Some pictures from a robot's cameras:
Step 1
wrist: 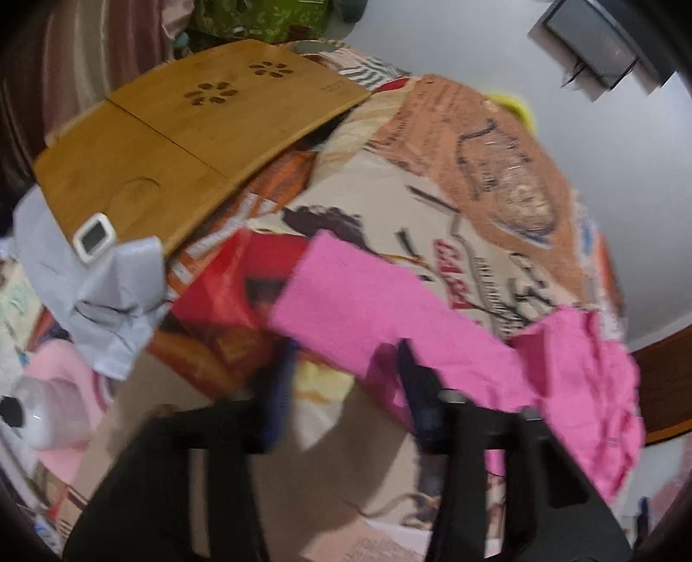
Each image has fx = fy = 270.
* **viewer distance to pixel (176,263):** 22.7 cm
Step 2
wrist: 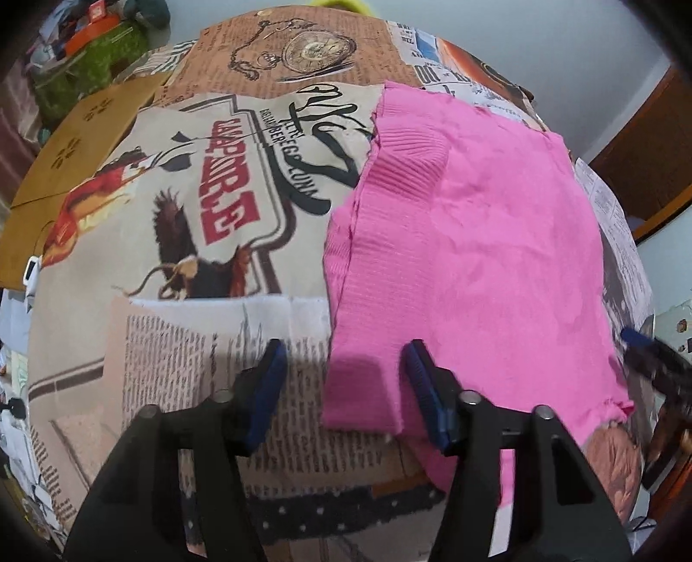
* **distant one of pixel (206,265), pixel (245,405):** pixel (206,265)
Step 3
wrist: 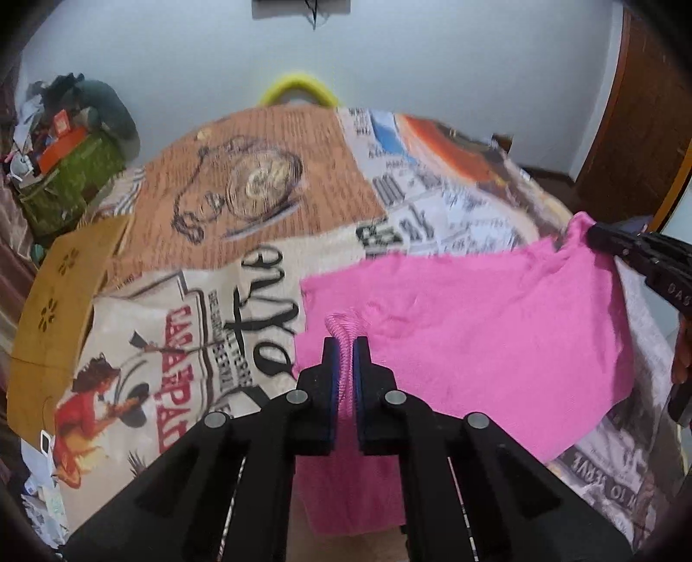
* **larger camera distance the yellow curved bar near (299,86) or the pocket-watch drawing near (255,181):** the yellow curved bar
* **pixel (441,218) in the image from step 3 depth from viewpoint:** 28.5 cm
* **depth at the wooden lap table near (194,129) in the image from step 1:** 24.6 cm
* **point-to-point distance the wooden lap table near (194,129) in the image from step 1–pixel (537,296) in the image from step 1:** 45.6 cm
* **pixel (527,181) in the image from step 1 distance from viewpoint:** 36.5 cm
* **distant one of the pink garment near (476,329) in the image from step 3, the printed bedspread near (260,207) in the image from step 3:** the printed bedspread
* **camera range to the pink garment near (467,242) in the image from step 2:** 14.9 cm
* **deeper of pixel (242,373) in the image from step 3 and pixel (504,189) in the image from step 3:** pixel (504,189) in the image from step 3
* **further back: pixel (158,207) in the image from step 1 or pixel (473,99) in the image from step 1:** pixel (473,99) in the image from step 1
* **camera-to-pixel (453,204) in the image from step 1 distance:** 30.0 cm
